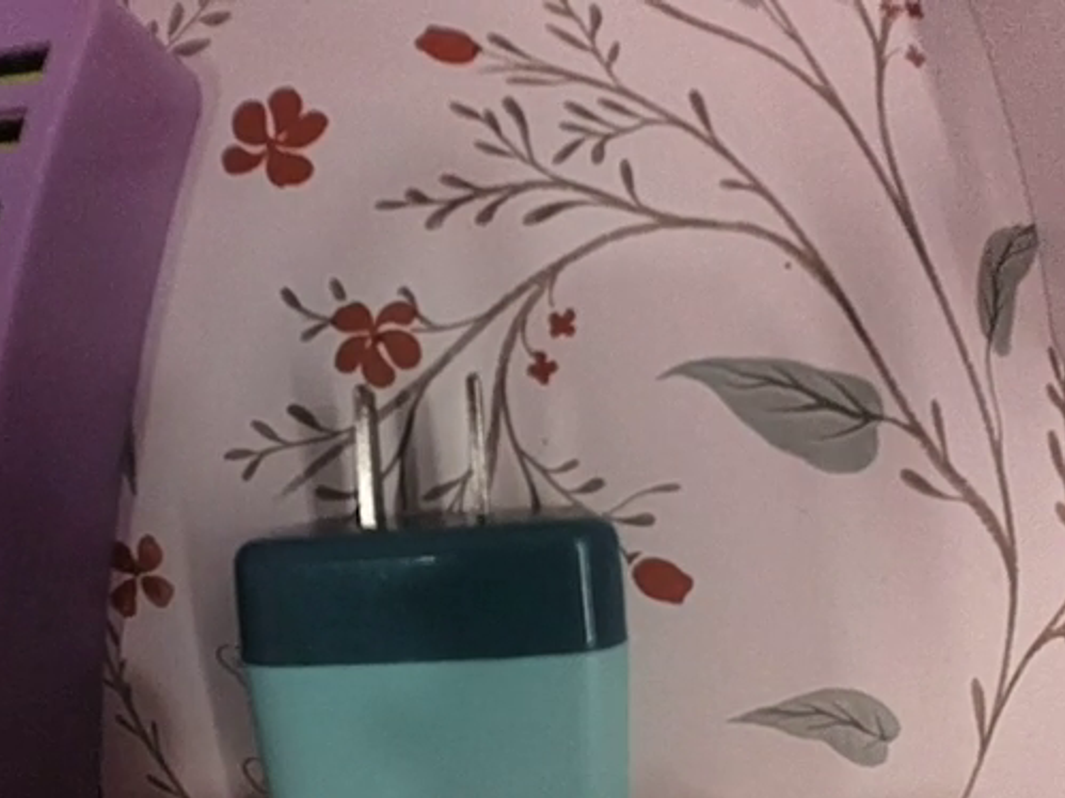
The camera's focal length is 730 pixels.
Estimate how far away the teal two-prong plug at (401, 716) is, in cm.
7.5
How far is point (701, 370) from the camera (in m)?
0.09
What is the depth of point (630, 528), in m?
0.09
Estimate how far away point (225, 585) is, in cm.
10.0
